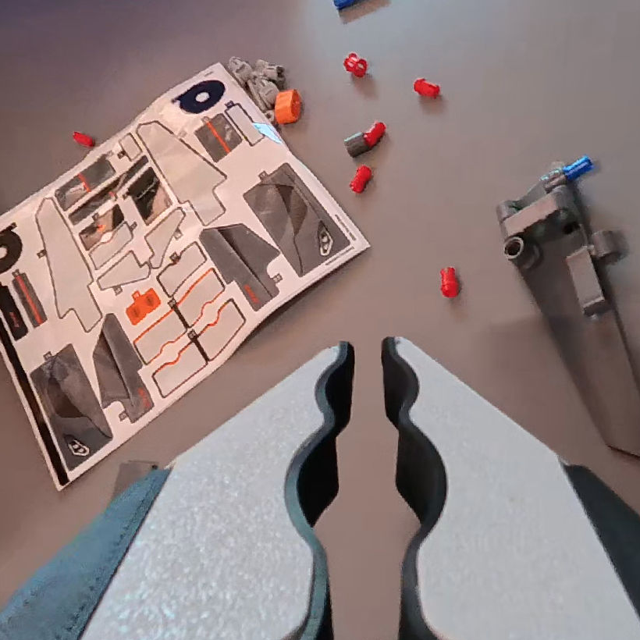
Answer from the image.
Q1. Looking at this photo, what's the depth of point <387, 616>, in centimetres? Reply in plain English.
A1. Its depth is about 17.7 cm.

Q2. Looking at this photo, what's the depth of point <11, 196>, in centimetres? Reply in plain English.
A2. Its depth is about 37.4 cm.

Q3. Looking at this photo, what's the depth of point <505, 188>, in centimetres? Reply in plain English.
A3. Its depth is about 23.2 cm.

Q4. Looking at this photo, what's the depth of point <126, 540>, in centimetres? Reply in plain English.
A4. Its depth is about 8.1 cm.

Q5. Looking at this photo, what's the depth of point <115, 183>, in centimetres? Reply in plain English.
A5. Its depth is about 32.4 cm.

Q6. Looking at this photo, what's the depth of point <204, 230>, in centimetres? Reply in plain English.
A6. Its depth is about 28.0 cm.

Q7. I need to know if point <453, 520> is closer than 5 cm to the camera. (yes/no)
A7. No

